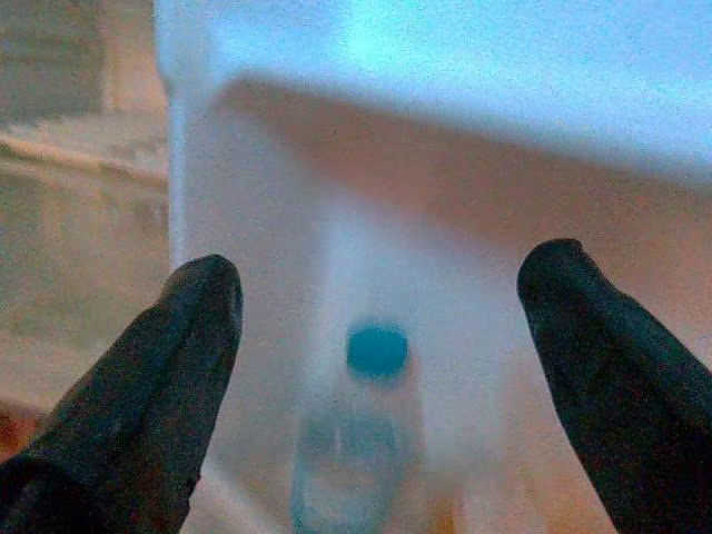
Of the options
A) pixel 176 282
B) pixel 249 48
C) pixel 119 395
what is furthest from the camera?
pixel 249 48

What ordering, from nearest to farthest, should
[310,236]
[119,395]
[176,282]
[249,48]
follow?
1. [119,395]
2. [176,282]
3. [249,48]
4. [310,236]

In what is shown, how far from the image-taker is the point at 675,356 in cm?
6.3

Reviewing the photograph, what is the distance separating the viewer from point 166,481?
0.064 meters

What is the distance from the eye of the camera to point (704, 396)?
58 millimetres

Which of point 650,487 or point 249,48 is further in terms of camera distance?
point 249,48

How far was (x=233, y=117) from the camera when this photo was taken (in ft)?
0.561

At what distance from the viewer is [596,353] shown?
7.3 cm

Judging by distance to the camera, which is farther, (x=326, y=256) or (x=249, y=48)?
(x=326, y=256)

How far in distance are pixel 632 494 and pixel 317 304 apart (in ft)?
0.628

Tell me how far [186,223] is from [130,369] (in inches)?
5.16

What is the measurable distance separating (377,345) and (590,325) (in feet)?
0.507

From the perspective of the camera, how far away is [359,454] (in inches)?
8.78

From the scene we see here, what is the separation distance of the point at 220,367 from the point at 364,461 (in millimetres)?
160

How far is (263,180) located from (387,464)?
0.482 feet

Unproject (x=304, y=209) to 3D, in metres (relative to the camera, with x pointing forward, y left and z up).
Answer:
(0.216, 0.024, 0.026)

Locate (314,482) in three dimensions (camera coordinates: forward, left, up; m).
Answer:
(0.229, 0.020, -0.111)

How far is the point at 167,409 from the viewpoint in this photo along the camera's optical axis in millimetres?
64

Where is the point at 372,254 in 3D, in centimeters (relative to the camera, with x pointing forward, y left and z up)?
(22.2, -0.9, 0.4)

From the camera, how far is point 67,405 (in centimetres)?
5.9

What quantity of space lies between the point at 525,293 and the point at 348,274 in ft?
0.467

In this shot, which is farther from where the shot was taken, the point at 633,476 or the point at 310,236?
the point at 310,236

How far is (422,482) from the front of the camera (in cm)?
22.0
